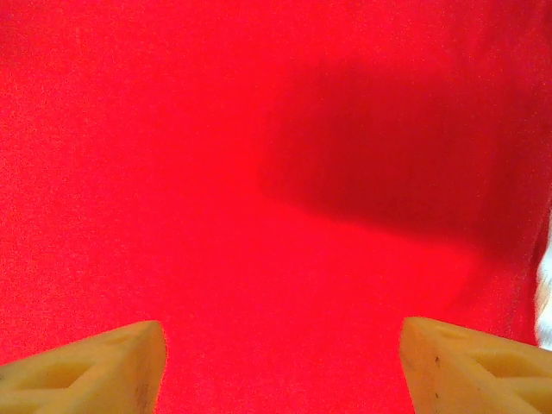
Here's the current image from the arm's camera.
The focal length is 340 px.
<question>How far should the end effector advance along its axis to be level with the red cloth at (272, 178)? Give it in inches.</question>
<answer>That'd be 4.8 in.</answer>
